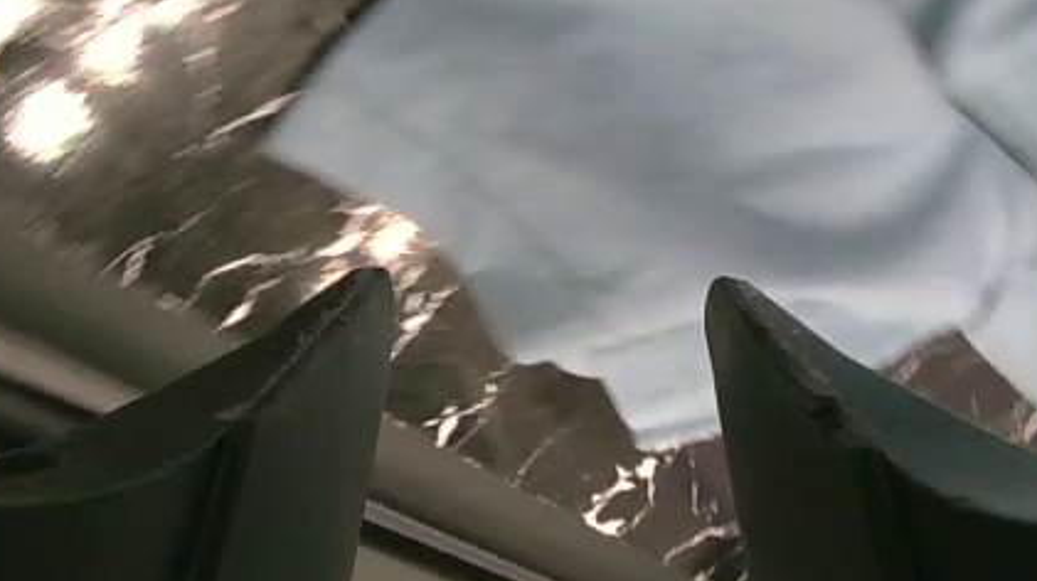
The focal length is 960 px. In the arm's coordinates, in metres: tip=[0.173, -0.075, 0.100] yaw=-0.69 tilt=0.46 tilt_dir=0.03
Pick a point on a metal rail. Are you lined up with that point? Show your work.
Metal rail: pixel (511, 528)
Spot straight below the gripper: (414, 65)
Error right in the picture ≈ 0.022 m
Error up in the picture ≈ -0.180 m
Picture right, in the arm's axes = (cos(yaw), sin(yaw)) = (cos(-0.69), sin(-0.69)) = (0.771, -0.637)
Picture up, in the arm's axes = (-sin(yaw), cos(yaw)) = (0.637, 0.771)
Move = error right * picture right + error up * picture up = 0.022 * (0.771, -0.637) + (-0.180) * (0.637, 0.771) = (-0.098, -0.153) m
Goal = tip + move = (0.173, -0.075) + (-0.098, -0.153) = (0.075, -0.228) m
Length of the move = sqrt((-0.098)^2 + (-0.153)^2) = 0.182 m
Lined up (within 0.02 m)? 0.182 >= 0.02, so no
